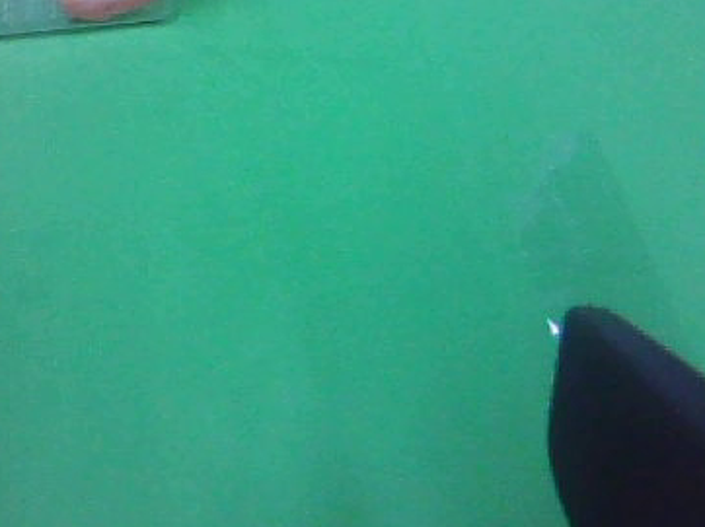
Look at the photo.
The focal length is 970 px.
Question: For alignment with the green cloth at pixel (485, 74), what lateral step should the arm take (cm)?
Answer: 10.3 cm to the right to line up with the green cloth at pixel (485, 74).

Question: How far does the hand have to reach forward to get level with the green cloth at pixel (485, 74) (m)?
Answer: 0.294 m ahead.

